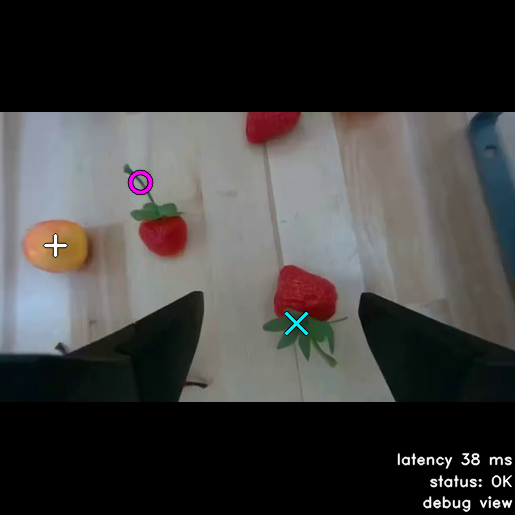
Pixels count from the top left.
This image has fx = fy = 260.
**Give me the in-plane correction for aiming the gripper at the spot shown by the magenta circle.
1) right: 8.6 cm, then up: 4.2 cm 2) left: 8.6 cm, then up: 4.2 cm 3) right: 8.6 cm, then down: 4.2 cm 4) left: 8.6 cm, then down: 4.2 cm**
2

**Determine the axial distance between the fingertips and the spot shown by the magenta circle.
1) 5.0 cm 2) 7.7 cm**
2

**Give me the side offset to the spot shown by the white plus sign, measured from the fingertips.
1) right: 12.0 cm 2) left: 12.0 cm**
2

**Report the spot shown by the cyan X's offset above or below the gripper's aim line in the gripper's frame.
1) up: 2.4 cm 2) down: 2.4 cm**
2

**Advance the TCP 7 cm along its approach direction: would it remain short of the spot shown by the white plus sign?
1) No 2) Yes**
1

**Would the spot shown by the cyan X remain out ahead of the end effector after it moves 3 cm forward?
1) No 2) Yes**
1

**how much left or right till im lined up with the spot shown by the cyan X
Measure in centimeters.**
Right: 1.0 cm

